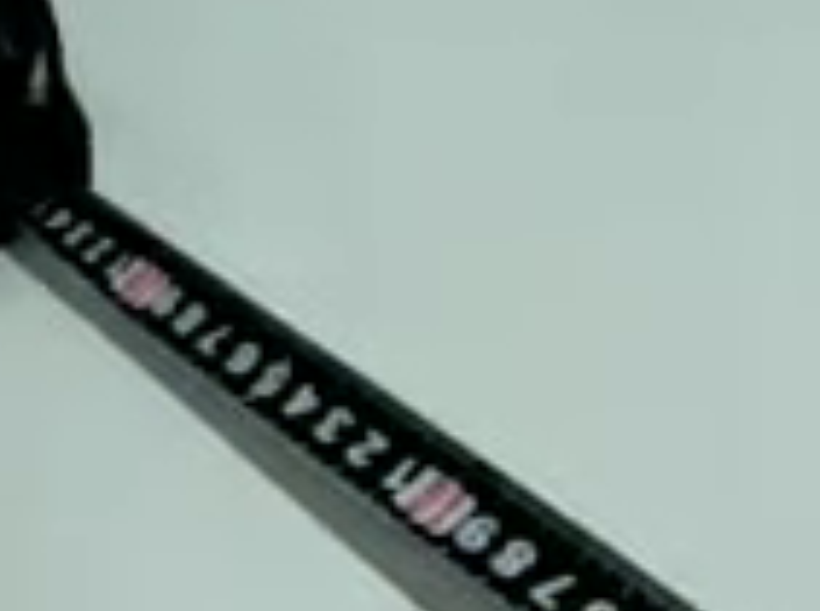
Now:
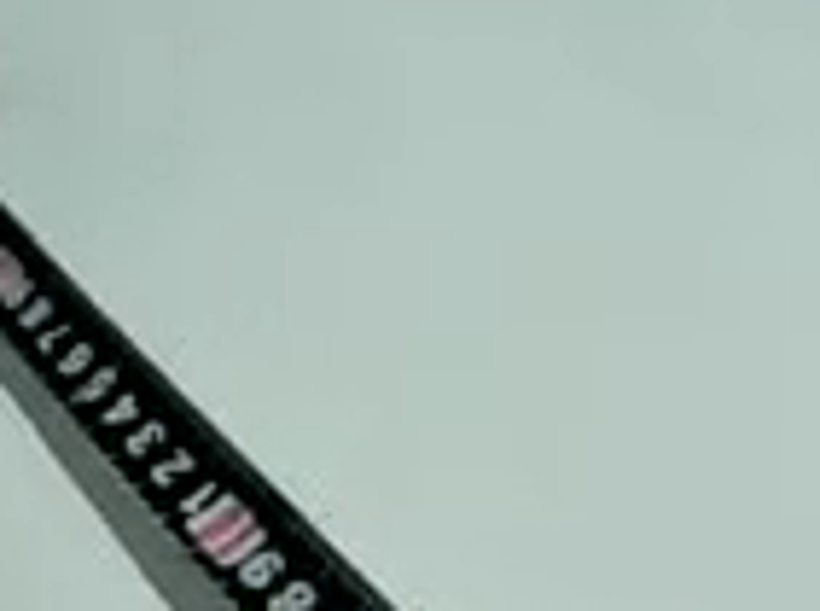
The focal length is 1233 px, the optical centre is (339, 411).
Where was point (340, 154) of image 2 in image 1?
[444, 149]
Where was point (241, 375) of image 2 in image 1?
[404, 358]
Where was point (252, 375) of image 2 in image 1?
[416, 358]
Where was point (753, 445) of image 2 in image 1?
out of view
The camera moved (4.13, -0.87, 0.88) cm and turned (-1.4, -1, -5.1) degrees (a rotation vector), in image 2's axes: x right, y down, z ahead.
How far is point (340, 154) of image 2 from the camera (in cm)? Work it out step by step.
Same point in image 1: (444, 149)
Lens distortion: small
With the camera's turn undone = (444, 149) rotated by (1.4, 1, 5.1) degrees = (491, 128)
Disparity in x = 491 - 340 = 151 px
Pixels from centre = 491 - 339 = 152 px
Depth = (focal length * move right - pixels from centre * move ahead) / disparity = (1233 * 4.13 - 152 * 0.88) / 151 = (5092.29 - 133.76) / 151 = 4958.53 / 151 = 32.8 cm
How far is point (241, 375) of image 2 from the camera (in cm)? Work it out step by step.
Same point in image 1: (404, 358)
Lens distortion: small
With the camera's turn undone = (404, 358) rotated by (1.4, 1, 5.1) degrees = (431, 335)
Disparity in x = 431 - 241 = 190 px
Pixels from centre = 431 - 339 = 92 px
Depth = (focal length * move right - pixels from centre * move ahead) / disparity = (1233 * 4.13 - 92 * 0.88) / 190 = (5092.29 - 80.96) / 190 = 5011.33 / 190 = 26.4 cm
